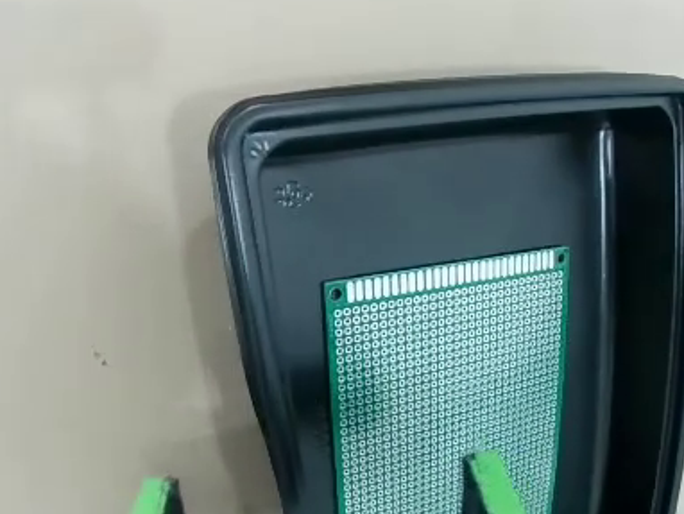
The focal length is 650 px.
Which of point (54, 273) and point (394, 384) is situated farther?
point (394, 384)

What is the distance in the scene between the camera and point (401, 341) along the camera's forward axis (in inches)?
6.60

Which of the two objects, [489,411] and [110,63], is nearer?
[110,63]

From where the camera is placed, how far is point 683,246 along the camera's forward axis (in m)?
0.17

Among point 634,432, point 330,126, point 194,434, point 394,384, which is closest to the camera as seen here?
point 330,126

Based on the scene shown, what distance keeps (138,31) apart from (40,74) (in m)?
0.02

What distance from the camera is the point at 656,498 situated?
19.2 cm

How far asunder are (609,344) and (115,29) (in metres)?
0.17

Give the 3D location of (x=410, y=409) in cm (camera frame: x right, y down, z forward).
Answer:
(1.9, 4.1, 17.3)

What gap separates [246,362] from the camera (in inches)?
4.80

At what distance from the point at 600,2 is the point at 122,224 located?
0.507 feet

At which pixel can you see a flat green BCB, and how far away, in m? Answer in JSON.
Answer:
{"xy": [448, 398], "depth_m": 0.178}

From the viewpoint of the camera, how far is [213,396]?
0.490 ft

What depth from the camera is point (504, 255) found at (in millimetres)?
178

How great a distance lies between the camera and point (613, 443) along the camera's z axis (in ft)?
0.67

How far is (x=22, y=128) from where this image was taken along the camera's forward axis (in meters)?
0.12

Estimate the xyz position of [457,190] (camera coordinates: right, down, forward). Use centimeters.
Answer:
(3.0, -1.8, 16.8)
